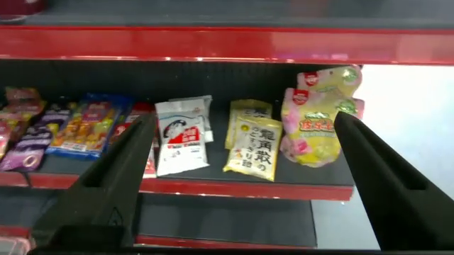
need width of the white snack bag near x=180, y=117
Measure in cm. 11.9 cm.
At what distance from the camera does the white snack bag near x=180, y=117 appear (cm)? 68.6 cm.
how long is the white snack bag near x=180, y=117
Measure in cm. 20.9 cm.
